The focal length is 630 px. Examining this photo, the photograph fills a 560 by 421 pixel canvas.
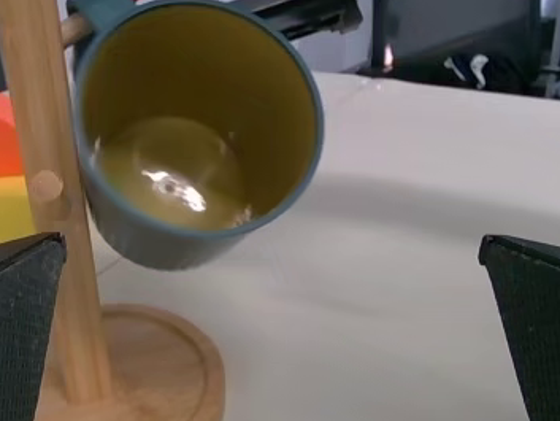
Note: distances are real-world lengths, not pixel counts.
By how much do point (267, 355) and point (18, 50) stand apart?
0.194 m

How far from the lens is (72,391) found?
0.898ft

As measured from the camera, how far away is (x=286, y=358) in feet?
1.061

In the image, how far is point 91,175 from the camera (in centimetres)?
20.2

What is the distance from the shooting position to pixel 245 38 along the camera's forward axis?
22.1cm

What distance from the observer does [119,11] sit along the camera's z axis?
0.709ft

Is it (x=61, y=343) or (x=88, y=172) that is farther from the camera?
(x=61, y=343)

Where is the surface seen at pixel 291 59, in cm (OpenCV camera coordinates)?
(0.3, -5.2, 21.8)

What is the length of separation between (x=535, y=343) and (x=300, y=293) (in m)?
0.289

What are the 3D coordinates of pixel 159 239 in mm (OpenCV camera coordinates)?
(-41, 10, 207)

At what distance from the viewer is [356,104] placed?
0.729 m

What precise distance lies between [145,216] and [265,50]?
0.074 metres

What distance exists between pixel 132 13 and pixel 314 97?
0.067 meters

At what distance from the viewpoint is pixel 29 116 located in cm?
21.9

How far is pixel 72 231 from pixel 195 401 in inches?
3.86

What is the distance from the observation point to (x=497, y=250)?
98 millimetres

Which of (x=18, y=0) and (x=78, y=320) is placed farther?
(x=78, y=320)

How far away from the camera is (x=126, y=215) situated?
198 millimetres

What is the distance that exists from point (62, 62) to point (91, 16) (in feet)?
0.065

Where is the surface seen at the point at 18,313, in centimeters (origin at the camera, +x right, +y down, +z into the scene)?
(-3.4, 1.3, 7.8)
